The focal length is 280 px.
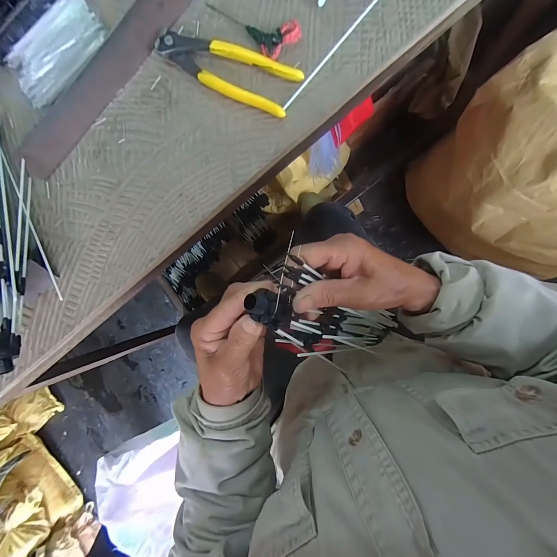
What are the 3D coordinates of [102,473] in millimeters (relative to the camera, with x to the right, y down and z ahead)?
(-385, 426, 603)

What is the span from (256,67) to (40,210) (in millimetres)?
308

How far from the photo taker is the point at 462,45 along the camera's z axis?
77.6 cm

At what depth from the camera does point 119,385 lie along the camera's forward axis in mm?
1228

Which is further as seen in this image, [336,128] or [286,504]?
[336,128]

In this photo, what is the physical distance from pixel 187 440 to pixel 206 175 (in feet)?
0.87

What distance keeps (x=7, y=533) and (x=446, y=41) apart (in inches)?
88.42

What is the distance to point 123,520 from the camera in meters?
0.59

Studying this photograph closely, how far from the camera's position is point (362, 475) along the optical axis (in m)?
0.17

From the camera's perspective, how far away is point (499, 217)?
611 mm

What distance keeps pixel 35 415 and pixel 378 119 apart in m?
1.88

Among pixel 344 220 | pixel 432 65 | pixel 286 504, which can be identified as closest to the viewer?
pixel 286 504

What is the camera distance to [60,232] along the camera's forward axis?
33.6 centimetres

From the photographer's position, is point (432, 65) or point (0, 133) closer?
point (0, 133)

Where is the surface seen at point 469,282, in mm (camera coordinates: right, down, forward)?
(161, 3, 232)

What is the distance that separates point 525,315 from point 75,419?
1.72 m

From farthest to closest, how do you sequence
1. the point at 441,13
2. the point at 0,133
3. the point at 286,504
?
the point at 0,133
the point at 441,13
the point at 286,504

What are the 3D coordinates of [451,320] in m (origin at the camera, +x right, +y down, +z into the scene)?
(0.148, 0.036, 0.236)

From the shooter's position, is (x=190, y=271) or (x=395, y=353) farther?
(x=190, y=271)

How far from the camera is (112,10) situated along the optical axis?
32.4cm

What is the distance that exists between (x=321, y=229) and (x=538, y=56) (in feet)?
1.47

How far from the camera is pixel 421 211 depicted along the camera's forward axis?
2.974 feet

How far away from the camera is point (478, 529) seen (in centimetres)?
12.9
